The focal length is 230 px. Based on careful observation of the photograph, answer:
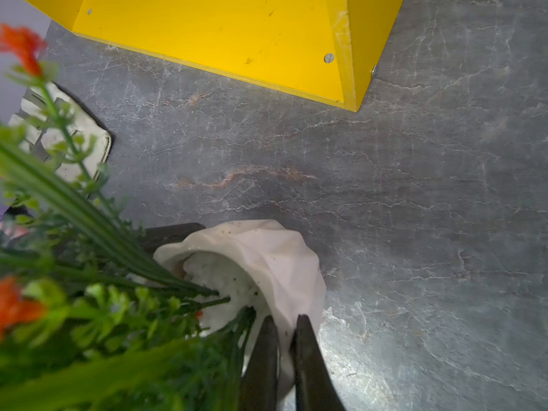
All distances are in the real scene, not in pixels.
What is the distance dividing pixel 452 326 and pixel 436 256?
0.05 metres

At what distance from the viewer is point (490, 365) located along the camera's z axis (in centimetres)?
15.9

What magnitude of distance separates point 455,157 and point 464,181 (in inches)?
0.76

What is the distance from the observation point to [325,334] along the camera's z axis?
202 millimetres

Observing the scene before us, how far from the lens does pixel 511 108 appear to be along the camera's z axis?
16.7 cm

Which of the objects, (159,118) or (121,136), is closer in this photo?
(159,118)

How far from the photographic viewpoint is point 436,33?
0.19 metres

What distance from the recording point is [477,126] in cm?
17.5

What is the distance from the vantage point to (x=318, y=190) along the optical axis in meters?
0.22

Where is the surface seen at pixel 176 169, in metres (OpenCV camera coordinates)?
(-0.118, -0.042, 0.285)

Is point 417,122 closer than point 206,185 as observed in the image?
Yes

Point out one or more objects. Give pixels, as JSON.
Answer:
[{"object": "white faceted orange-red-blossomed pot", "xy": [272, 255]}]

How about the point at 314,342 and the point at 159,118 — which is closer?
the point at 314,342

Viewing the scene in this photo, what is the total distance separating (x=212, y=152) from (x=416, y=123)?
206mm

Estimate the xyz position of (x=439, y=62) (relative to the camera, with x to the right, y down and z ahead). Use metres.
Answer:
(0.142, -0.114, 0.189)

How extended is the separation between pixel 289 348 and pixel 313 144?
0.575ft

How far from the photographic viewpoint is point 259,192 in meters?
0.24

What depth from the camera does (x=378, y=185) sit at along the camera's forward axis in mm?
198
